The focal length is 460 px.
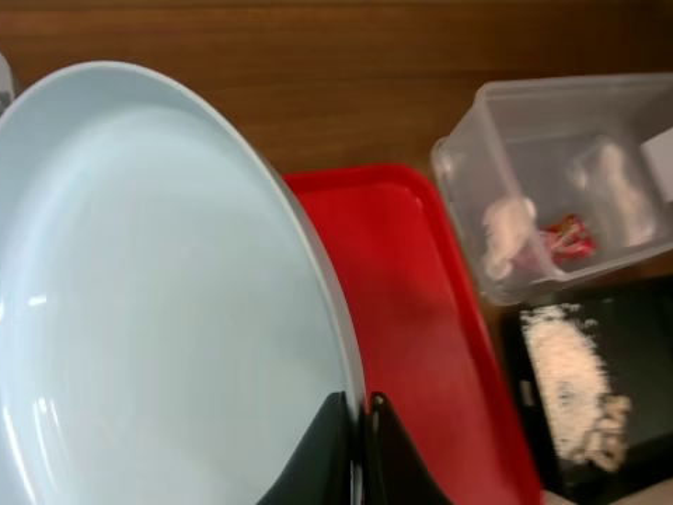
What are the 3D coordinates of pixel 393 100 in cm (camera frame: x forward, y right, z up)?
(48.6, 6.1, 16.3)

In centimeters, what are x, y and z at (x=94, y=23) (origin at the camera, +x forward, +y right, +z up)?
(41.5, -21.5, 20.4)

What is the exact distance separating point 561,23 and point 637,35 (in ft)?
0.500

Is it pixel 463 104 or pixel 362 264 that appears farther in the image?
pixel 463 104

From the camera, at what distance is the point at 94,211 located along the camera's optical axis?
174mm

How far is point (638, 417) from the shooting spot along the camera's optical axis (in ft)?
1.477

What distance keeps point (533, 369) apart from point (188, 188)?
352mm

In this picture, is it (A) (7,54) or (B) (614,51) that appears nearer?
(A) (7,54)

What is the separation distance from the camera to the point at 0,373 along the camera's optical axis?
200 millimetres

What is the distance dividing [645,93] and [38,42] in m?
0.605

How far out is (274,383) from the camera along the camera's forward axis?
5.29 inches

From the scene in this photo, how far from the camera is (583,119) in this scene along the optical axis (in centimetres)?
51.8

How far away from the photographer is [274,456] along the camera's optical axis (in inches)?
5.26

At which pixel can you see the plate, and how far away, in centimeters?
(124, 323), 17.3 centimeters

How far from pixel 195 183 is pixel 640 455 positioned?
50.8 cm

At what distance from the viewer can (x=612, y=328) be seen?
47.5 centimetres

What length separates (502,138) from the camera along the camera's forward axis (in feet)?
1.626

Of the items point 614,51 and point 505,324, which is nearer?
point 505,324
